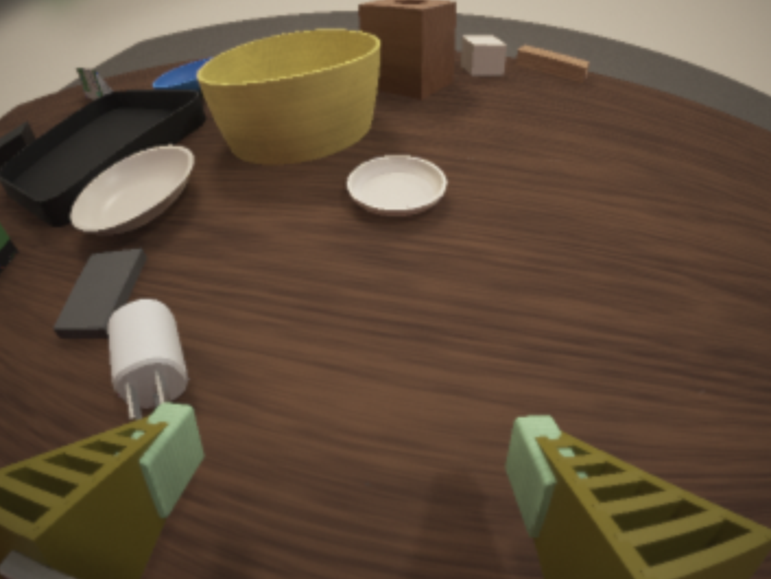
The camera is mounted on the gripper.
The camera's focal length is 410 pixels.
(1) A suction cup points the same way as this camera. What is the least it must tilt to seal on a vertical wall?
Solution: roughly 49 deg
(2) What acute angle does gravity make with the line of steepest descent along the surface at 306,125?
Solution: roughly 10 deg
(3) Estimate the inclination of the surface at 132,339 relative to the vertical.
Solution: roughly 88 deg
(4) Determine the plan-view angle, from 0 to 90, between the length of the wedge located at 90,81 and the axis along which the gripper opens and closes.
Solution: roughly 38 deg
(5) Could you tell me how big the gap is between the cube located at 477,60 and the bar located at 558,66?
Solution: roughly 32 millimeters
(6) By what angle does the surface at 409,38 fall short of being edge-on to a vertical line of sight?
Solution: roughly 0 deg
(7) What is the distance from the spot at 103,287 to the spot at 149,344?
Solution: roughly 77 millimeters
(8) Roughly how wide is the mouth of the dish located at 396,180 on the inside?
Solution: roughly 49 millimeters
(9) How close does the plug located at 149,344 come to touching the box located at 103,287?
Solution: roughly 18 millimeters
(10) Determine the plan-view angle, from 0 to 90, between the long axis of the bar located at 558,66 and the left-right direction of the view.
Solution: roughly 31 deg
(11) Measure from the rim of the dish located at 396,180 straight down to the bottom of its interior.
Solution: roughly 8 millimeters
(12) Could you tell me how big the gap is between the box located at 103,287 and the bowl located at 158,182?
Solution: roughly 12 millimeters
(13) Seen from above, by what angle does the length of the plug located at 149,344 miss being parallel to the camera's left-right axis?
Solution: roughly 61 deg
